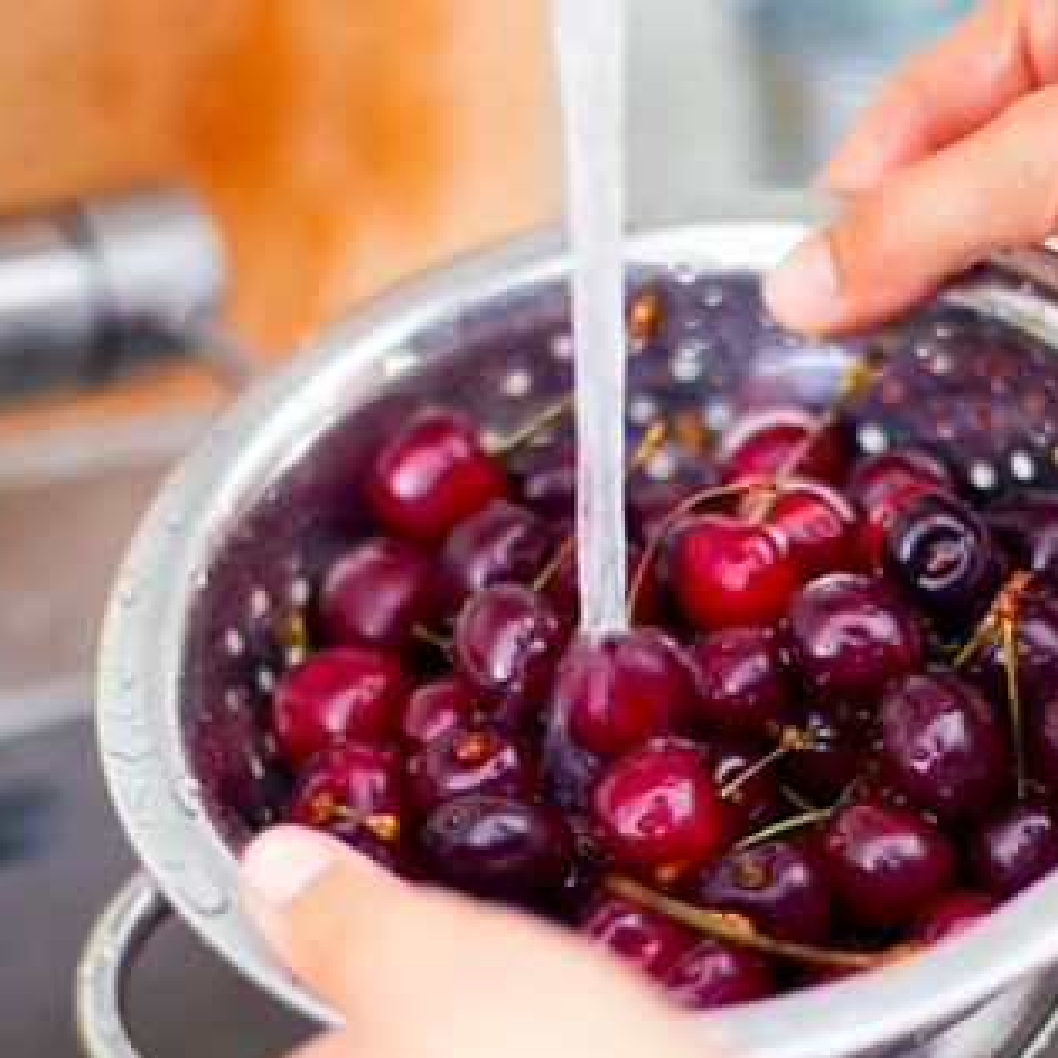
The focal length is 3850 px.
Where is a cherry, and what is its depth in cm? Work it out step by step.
Position in the image: (495, 844)
Opposite edges: (421, 834), (565, 854)
Size in pixels = √((565 - 421)² + (854 - 834)²) = 145 px
True size ≈ 2.4 cm
Distance = focal length × true size / size in pixels = 3850 × 2.4 / 145 = 63.7 cm
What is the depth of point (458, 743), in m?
0.645
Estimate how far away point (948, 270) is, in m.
0.690
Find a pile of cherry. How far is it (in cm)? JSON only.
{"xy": [723, 696], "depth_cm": 66.6}
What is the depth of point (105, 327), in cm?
82.6
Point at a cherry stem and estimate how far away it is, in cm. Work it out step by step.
Position in the image: (743, 928)
Opposite edges: (606, 888), (908, 952)
Size in pixels = √((908 - 606)² + (952 - 888)²) = 309 px
True size ≈ 5.0 cm
Distance = focal length × true size / size in pixels = 3850 × 5.0 / 309 = 62.3 cm
